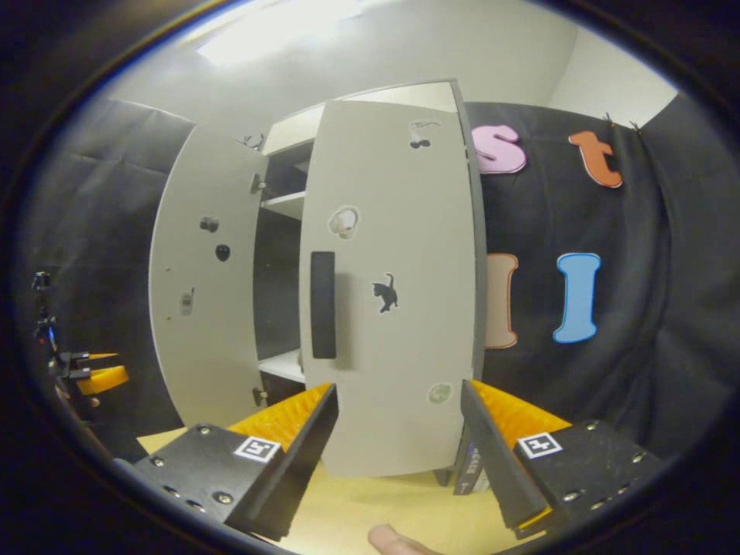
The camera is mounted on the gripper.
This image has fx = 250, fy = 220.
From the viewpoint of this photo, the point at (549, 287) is 582 mm away.
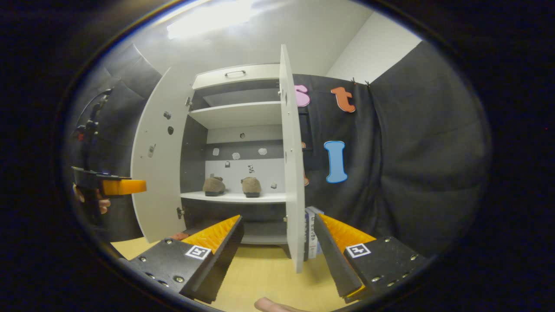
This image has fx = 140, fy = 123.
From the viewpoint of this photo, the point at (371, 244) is 64 mm away.
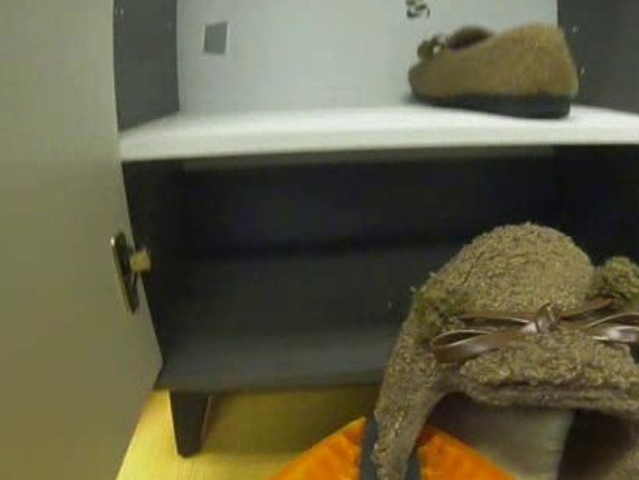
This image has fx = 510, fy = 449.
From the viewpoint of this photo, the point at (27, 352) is 196 mm away.
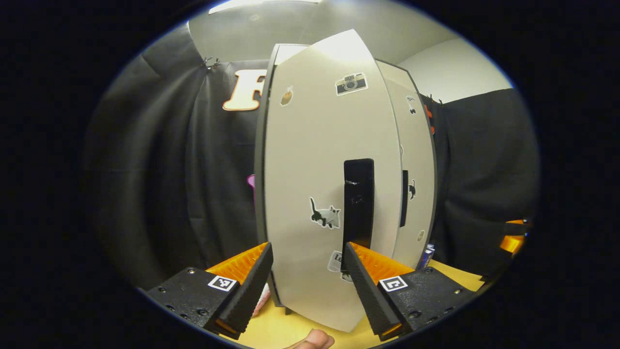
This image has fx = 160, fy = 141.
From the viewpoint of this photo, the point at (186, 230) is 455 mm away.
